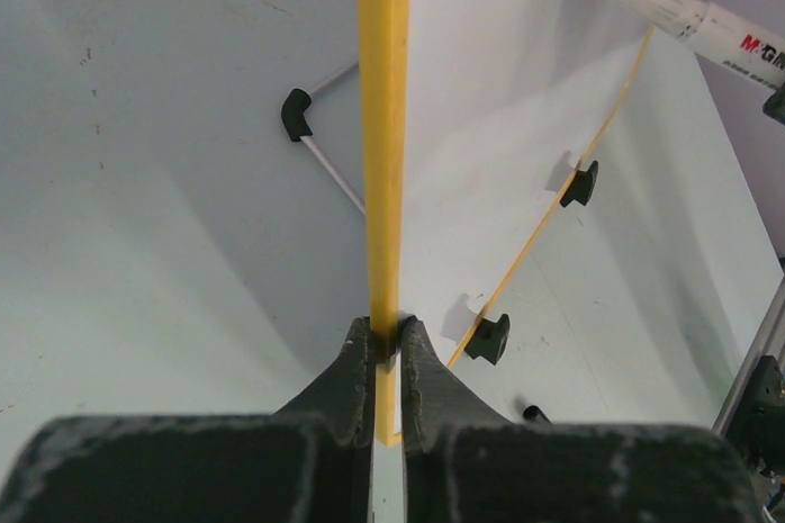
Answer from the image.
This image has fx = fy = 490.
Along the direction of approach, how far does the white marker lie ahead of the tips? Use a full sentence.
Along where the gripper points, the separation between its tips and the white marker is 35 mm.
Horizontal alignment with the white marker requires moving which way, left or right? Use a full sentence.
Relative to the end effector, the white marker falls on the right.
